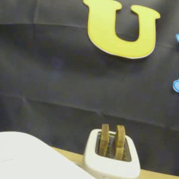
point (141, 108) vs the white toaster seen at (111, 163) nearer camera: The white toaster seen at (111, 163)
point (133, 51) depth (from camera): 747 millimetres
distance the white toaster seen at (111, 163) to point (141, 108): 458 millimetres
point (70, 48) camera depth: 756 millimetres
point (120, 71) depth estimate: 752 millimetres
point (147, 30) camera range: 745 millimetres
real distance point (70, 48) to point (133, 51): 283 millimetres
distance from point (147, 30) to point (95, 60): 316 millimetres
